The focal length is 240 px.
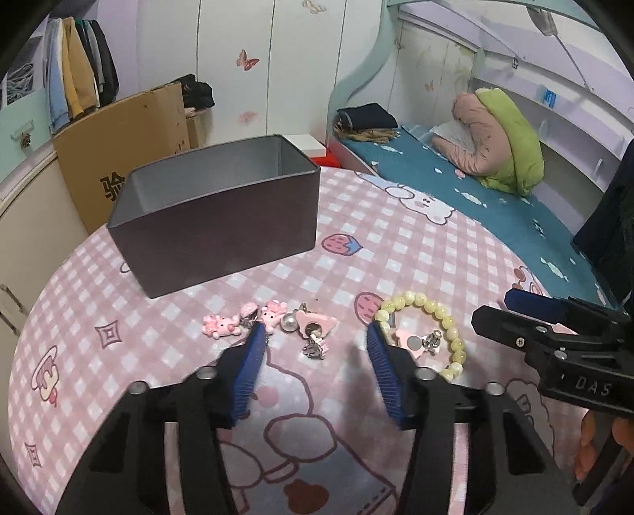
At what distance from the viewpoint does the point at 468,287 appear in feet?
0.588

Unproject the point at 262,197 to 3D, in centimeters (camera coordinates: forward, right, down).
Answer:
(14.3, -3.4, -4.2)

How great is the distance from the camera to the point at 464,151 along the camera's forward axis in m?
1.095

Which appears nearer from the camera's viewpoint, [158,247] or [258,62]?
[158,247]

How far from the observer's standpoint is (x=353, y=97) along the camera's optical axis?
1.259 m

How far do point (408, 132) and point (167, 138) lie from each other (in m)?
1.534

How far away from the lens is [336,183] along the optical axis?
0.277 meters

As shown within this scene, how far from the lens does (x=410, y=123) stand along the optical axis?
1476 mm

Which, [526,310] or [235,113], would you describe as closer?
[526,310]

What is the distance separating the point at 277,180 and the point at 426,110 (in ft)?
6.146

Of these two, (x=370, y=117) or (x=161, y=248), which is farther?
(x=370, y=117)

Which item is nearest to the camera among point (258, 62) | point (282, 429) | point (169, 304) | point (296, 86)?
point (282, 429)

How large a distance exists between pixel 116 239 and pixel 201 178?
0.112 metres

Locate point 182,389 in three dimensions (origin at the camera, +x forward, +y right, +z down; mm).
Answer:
(63, -44, 40)

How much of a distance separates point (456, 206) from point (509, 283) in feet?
2.604

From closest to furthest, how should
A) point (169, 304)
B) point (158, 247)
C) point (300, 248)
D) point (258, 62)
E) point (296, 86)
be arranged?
1. point (158, 247)
2. point (169, 304)
3. point (300, 248)
4. point (258, 62)
5. point (296, 86)

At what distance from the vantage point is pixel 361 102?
1.297 m

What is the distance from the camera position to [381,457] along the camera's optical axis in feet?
0.315

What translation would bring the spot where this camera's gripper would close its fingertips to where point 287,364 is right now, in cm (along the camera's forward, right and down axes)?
(0.2, -1.7, 2.2)

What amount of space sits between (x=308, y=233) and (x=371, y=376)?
0.363ft

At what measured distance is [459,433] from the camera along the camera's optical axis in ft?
0.332

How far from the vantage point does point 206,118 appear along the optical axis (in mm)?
1116

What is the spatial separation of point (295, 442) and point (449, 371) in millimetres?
100

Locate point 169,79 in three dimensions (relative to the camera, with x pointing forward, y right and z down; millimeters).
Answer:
(844, -803, -1004)

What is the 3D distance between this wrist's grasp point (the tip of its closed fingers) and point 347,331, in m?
0.027

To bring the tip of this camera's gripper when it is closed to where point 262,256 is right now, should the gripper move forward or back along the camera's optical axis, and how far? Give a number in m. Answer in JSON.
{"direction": "forward", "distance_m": 0.047}

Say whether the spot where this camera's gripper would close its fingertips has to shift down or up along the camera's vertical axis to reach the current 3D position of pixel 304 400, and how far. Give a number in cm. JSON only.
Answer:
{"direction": "down", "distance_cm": 3.8}
